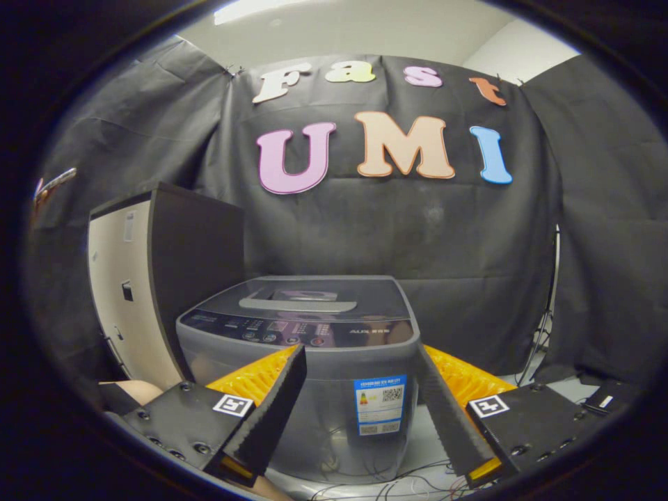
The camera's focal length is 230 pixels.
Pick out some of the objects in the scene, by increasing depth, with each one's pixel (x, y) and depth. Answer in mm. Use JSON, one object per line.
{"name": "gray washing machine", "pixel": [351, 417], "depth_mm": 236}
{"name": "colorful foam letter", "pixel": [382, 133], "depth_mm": 655}
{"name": "colorful foam letter", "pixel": [494, 170], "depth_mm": 699}
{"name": "colorful foam letter", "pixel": [273, 177], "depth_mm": 704}

